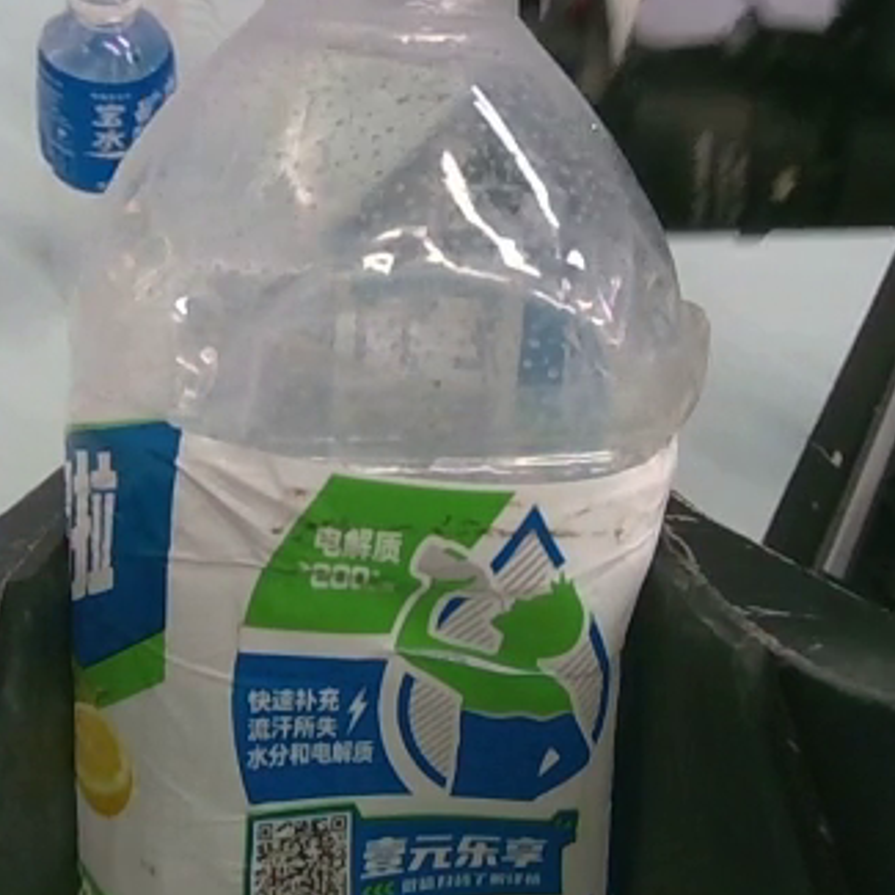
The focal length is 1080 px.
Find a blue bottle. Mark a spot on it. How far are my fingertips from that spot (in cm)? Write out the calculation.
Where the fingertips would meet: pixel (356, 450), depth ≈ 14.9 cm
Blue bottle: pixel (106, 67), depth ≈ 47.8 cm
Forward = object depth - fingertip depth = 47.8 - 14.9 = 32.9 cm
Right of the fingertips ≈ -11.6 cm
Down from the fingertips ≈ -13.1 cm
Distance = √(forward² + right² + down²) = √(32.9² + (-11.6)² + (-13.1)²) = 37.3 cm
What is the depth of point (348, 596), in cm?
9.2
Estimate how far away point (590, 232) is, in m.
0.098
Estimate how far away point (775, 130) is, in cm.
28.9
